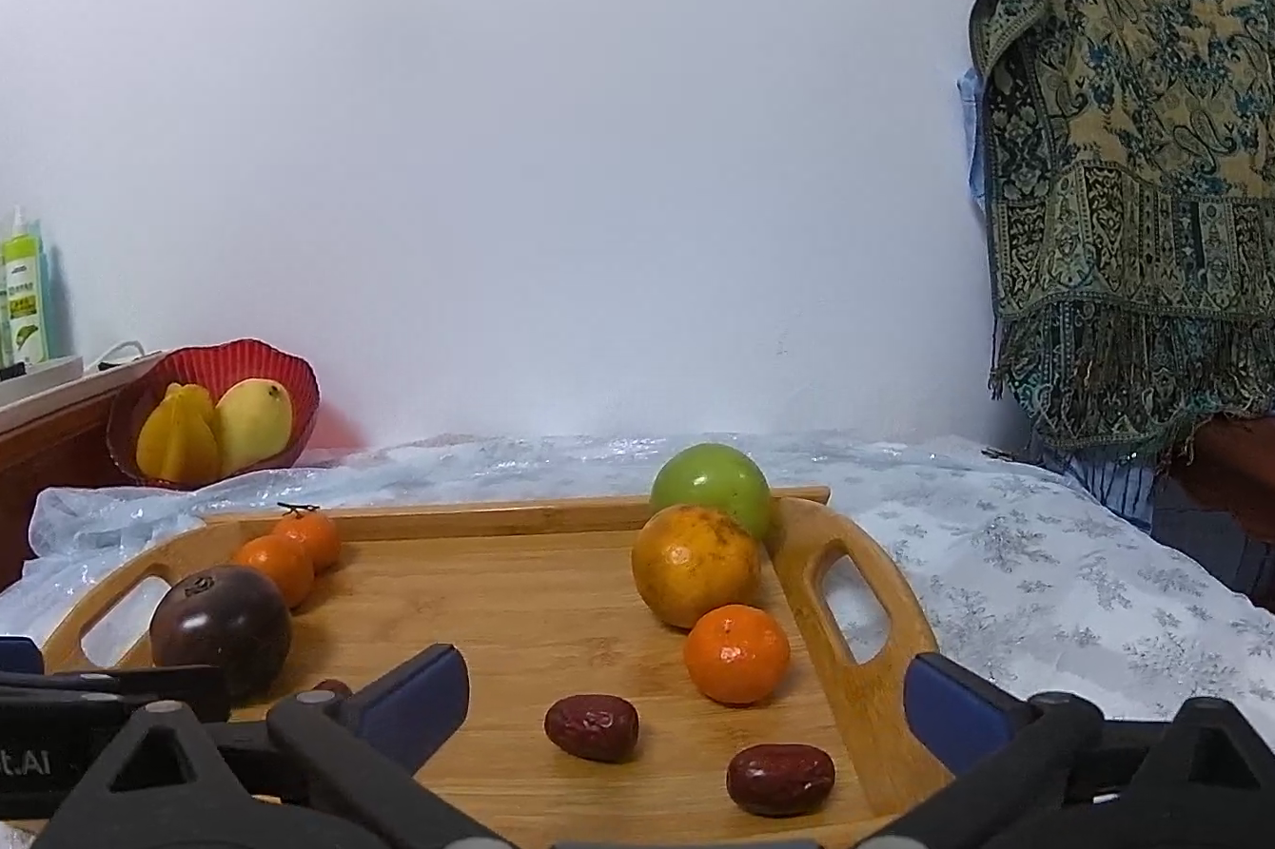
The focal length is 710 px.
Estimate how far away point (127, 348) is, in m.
0.621
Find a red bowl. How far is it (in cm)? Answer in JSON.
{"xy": [218, 366], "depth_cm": 61.0}
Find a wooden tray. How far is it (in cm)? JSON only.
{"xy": [530, 589], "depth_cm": 32.3}
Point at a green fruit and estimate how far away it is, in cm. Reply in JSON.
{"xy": [709, 473], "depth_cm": 32.2}
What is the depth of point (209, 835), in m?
0.050
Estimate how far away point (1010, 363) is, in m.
0.610
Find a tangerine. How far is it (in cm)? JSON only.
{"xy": [735, 654], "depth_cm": 23.4}
